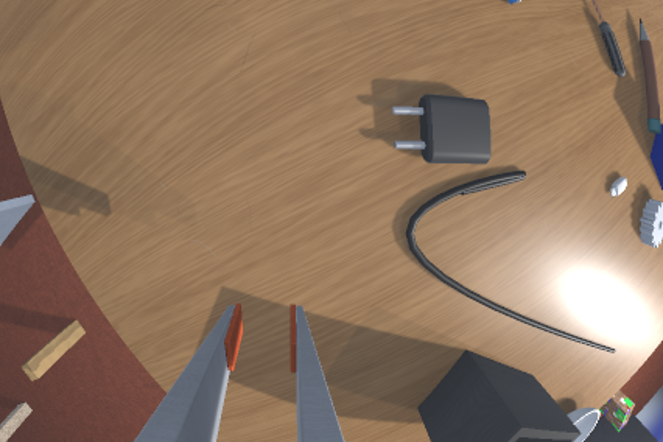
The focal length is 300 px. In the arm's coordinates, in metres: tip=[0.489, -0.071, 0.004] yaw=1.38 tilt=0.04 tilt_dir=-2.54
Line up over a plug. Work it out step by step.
Plug: pixel (618, 187)
Where the gripper would land: (276, 268)
Offset right in the image ~ 0.289 m
Offset up in the image ~ 0.067 m
Image right, in the arm's axes = (cos(yaw), sin(yaw)) = (cos(1.38), sin(1.38)) = (0.190, 0.982)
Image up, in the arm's axes = (-sin(yaw), cos(yaw)) = (-0.982, 0.190)
Move = offset right * image right + offset up * image up = 0.289 * (0.190, 0.982) + 0.067 * (-0.982, 0.190) = (-0.011, 0.297) m
Target = tip + move = (0.489, -0.071) + (-0.011, 0.297) = (0.478, 0.226) m
Length of the move = sqrt((-0.011)**2 + 0.297**2) = 0.297 m
Lined up before the move (within 0.02 m)? 0.297 >= 0.02, so no
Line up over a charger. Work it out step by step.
Charger: pixel (450, 129)
Where the gripper would land: (276, 268)
Offset right in the image ~ 0.096 m
Offset up in the image ~ 0.084 m
Image right, in the arm's axes = (cos(yaw), sin(yaw)) = (cos(1.38), sin(1.38)) = (0.190, 0.982)
Image up, in the arm's axes = (-sin(yaw), cos(yaw)) = (-0.982, 0.190)
Move = offset right * image right + offset up * image up = 0.096 * (0.190, 0.982) + 0.084 * (-0.982, 0.190) = (-0.064, 0.110) m
Target = tip + move = (0.489, -0.071) + (-0.064, 0.110) = (0.425, 0.039) m
Length of the move = sqrt((-0.064)**2 + 0.110**2) = 0.127 m
Lined up before the move (within 0.02 m)? 0.127 >= 0.02, so no
